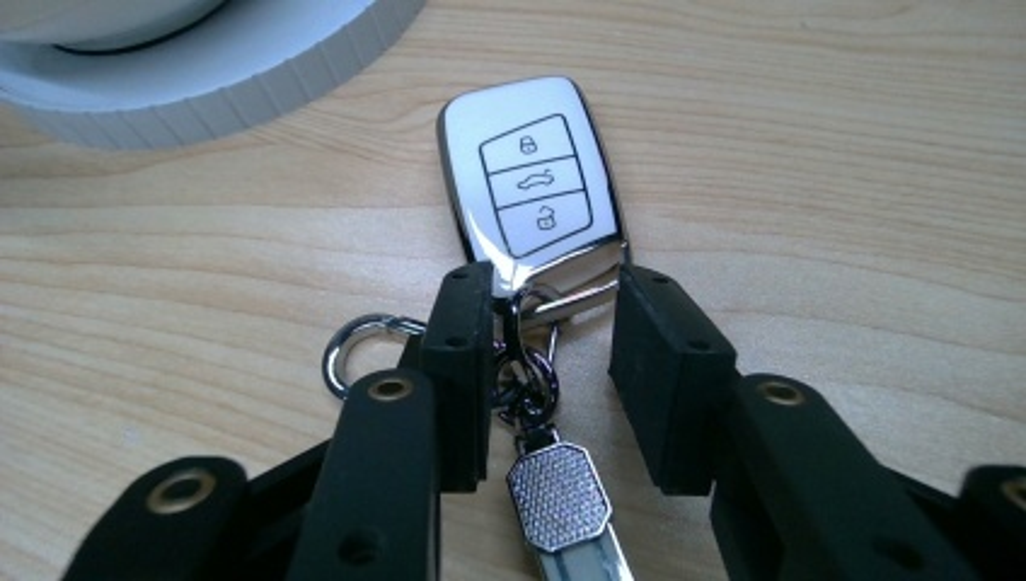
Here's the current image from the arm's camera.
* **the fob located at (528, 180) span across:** 36mm.
